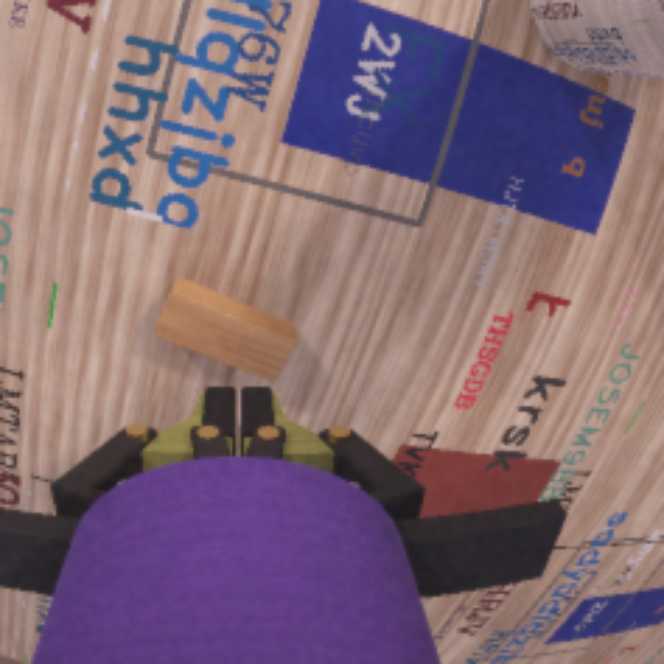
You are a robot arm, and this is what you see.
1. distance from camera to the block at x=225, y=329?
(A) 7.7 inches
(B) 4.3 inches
(A)
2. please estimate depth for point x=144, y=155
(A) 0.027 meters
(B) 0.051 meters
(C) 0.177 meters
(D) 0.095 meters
(C)
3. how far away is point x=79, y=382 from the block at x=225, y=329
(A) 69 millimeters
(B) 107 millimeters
(A)
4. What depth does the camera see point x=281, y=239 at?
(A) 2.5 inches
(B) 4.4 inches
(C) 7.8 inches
(C)
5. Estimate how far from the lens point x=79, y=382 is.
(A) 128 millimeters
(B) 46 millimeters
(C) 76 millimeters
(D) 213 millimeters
(D)
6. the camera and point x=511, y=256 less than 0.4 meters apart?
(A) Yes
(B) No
(A)
